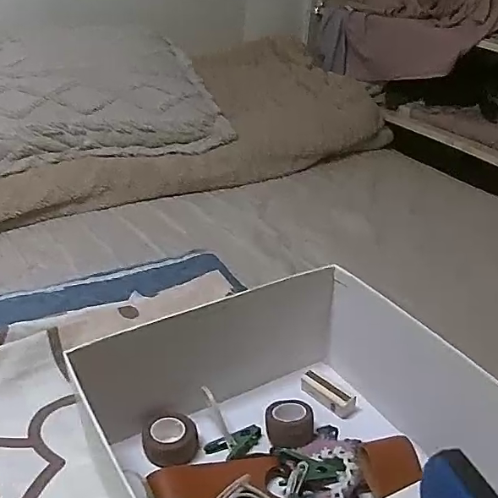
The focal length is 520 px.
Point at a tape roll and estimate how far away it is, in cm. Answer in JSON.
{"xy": [170, 440], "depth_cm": 42.4}
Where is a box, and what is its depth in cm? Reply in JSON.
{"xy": [249, 344], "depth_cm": 46.8}
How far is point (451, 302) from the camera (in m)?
0.693
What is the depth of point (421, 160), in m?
1.296
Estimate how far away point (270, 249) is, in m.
0.795
